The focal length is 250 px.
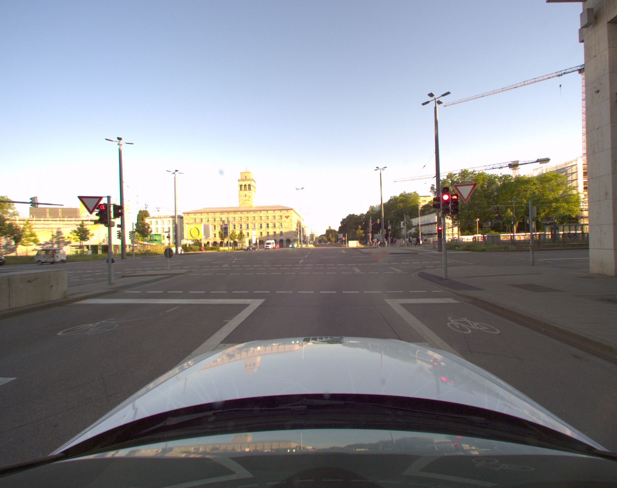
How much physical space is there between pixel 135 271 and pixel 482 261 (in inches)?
858

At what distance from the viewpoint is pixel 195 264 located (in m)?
20.0

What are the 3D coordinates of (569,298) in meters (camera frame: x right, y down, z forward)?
(6.45, 1.34, 5.84)

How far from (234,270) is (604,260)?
53.7 ft

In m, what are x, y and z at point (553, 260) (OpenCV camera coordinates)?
(15.45, 1.04, 14.91)

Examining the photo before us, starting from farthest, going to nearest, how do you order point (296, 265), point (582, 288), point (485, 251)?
point (485, 251) > point (296, 265) > point (582, 288)

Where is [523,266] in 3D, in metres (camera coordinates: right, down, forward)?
(11.10, 1.15, 12.31)

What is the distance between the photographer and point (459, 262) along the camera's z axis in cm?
1521

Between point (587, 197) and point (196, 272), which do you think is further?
point (196, 272)

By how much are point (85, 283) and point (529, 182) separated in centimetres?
8432

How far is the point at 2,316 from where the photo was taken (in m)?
5.44

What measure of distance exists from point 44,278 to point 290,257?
57.8 feet

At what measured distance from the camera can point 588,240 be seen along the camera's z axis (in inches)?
366

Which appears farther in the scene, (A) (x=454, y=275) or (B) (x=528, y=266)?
(B) (x=528, y=266)

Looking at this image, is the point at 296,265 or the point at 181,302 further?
the point at 296,265

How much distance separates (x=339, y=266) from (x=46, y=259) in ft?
108

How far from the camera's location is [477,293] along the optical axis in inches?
260

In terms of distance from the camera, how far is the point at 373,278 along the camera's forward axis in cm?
1042

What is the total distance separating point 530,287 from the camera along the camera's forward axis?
7347 mm

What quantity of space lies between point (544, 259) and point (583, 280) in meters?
9.98

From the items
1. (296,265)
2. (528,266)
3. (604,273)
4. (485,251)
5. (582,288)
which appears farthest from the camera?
(485,251)

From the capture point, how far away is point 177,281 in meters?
10.4

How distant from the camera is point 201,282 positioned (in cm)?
1002
